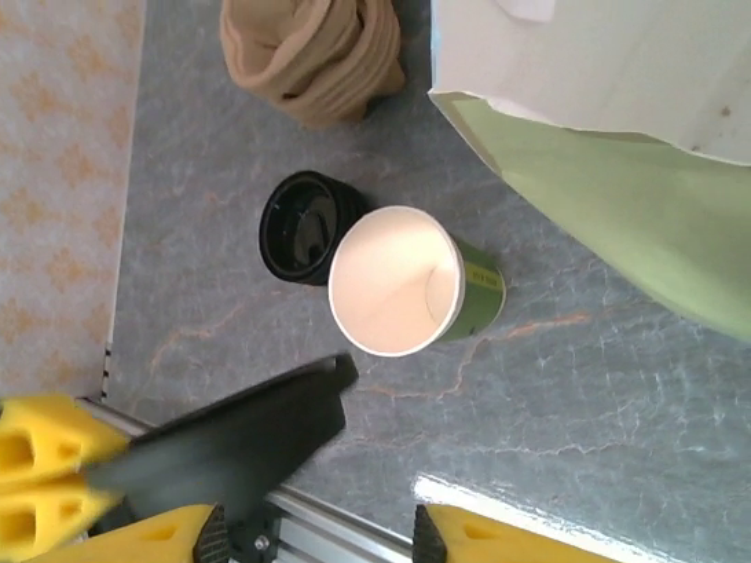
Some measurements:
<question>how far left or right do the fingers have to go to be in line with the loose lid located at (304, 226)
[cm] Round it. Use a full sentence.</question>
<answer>The lateral move that lines the hand up with the loose lid located at (304, 226) is 1 cm to the left.</answer>
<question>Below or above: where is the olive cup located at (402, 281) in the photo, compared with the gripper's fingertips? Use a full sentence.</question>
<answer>In the photo, the olive cup located at (402, 281) is above the gripper's fingertips.</answer>
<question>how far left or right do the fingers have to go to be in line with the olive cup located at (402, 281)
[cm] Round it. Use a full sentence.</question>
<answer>The lateral move that lines the hand up with the olive cup located at (402, 281) is 6 cm to the right.</answer>
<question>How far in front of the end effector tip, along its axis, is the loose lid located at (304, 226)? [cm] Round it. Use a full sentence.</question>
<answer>In the gripper's forward direction, the gap from the tips to the loose lid located at (304, 226) measures 37 cm.</answer>
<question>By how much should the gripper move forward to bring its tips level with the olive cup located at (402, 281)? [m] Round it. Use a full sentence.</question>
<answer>For the fingertips to be even with the olive cup located at (402, 281), the arm must advance 0.30 m.</answer>
